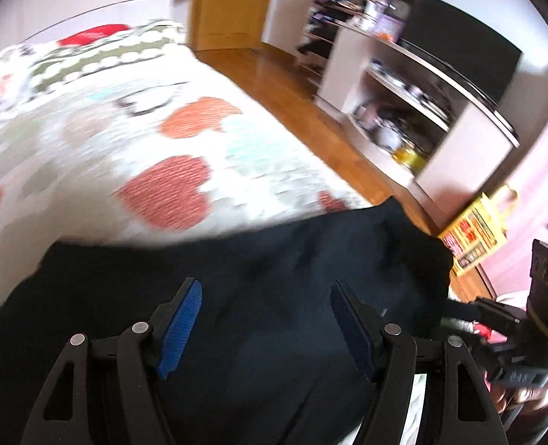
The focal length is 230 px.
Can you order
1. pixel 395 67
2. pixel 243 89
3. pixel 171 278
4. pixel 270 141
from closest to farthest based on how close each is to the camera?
pixel 171 278 < pixel 270 141 < pixel 395 67 < pixel 243 89

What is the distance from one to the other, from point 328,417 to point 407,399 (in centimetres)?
10.9

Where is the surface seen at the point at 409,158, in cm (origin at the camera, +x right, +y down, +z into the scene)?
(75.3, -35.7, 109.4)

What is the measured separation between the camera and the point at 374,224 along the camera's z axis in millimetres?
207

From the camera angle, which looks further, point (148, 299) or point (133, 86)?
point (133, 86)

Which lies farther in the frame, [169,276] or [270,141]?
[270,141]

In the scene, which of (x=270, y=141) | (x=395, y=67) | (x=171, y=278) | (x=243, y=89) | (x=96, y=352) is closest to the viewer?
(x=96, y=352)

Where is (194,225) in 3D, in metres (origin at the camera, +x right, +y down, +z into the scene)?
(-0.066, 0.002, 0.184)

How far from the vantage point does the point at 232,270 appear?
16.1 centimetres

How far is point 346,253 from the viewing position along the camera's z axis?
18.6cm

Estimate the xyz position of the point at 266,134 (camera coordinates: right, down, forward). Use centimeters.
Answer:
(-0.9, -11.1, 28.0)

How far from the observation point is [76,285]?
11.3 cm

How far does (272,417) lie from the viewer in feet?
0.354

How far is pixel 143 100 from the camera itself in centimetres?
28.1

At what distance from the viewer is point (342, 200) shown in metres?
0.258

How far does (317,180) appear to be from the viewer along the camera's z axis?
10.22 inches

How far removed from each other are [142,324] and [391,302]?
177mm

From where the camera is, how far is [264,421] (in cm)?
10.5

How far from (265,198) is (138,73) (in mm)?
421

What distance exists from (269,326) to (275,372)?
0.106 feet

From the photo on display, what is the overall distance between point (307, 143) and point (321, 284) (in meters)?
1.182

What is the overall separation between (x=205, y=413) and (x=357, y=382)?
0.348 ft

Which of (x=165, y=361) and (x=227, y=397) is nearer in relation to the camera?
(x=165, y=361)
